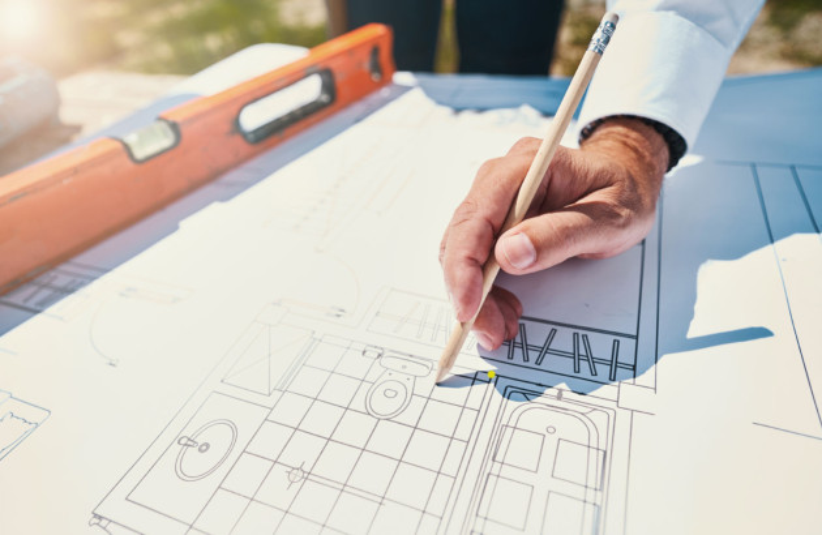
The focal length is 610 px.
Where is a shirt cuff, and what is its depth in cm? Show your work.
Location: (658, 73)
Edges: (589, 91), (732, 52)
Span in pixels = √((732 - 589)² + (91 - 52)²) = 148 px
Real span ≈ 8.4 cm
Distance = focal length · real span / span in pixels = 610 · 8.4 / 148 = 34.6 cm
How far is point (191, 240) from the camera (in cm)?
35.5
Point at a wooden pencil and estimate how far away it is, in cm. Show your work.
Location: (534, 176)
Edges: (437, 380), (612, 15)
Span in pixels = √((612 - 437)² + (380 - 15)²) = 405 px
Real span ≈ 16.5 cm
Distance = focal length · real span / span in pixels = 610 · 16.5 / 405 = 24.9 cm
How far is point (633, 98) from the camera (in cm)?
33.9
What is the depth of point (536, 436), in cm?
23.7
